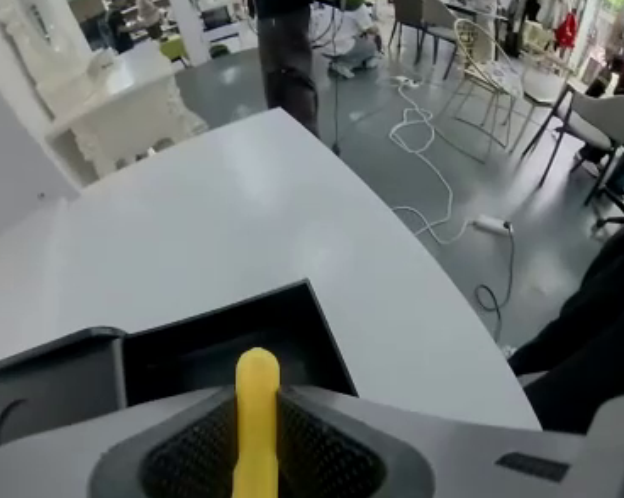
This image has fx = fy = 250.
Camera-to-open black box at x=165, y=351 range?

about 149 mm

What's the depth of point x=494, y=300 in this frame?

about 1015 mm

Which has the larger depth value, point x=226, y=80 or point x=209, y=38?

point x=209, y=38

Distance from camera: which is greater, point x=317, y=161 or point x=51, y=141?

point x=51, y=141

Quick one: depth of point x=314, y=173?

about 292 mm

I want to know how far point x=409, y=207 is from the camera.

about 1317 mm

